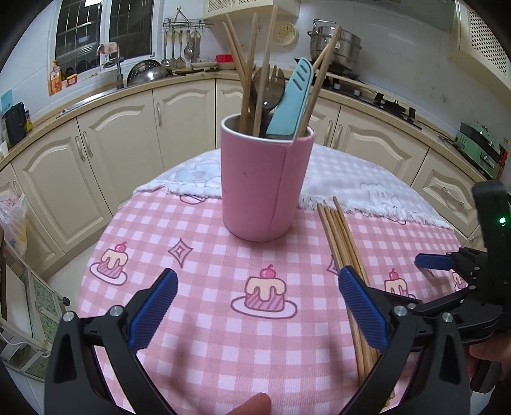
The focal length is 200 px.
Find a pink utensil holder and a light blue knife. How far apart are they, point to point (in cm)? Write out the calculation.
Pink utensil holder: at (263, 172), depth ≈ 14.4 cm
Light blue knife: at (284, 121), depth ≈ 17.2 cm
Gap across the image ≈ 6.0 cm
Depth gap = 17.2 - 14.4 = 2.8 cm
Total distance = √(gap across the image² + depth gap²) = √(6.0² + 2.8²) = 6.6 cm
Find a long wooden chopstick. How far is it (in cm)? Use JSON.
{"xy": [265, 69], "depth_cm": 15.0}
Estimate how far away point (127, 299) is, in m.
0.136
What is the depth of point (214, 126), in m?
1.236
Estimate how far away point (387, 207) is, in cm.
25.3
